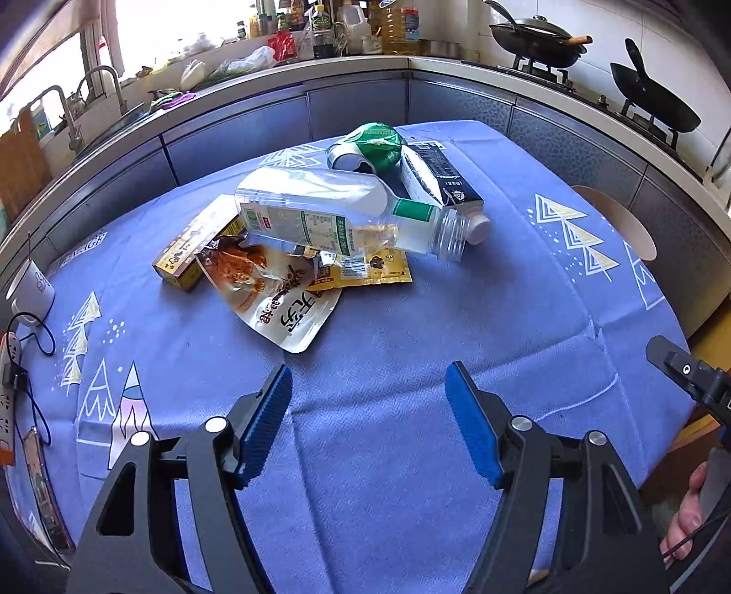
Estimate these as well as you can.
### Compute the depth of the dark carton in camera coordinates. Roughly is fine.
23 centimetres, roughly.

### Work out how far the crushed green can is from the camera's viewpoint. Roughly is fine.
Around 28 centimetres.

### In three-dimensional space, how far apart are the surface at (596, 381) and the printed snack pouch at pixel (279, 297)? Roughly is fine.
Looks like 27 centimetres.

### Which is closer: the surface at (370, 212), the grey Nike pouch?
I don't see any grey Nike pouch in this image.

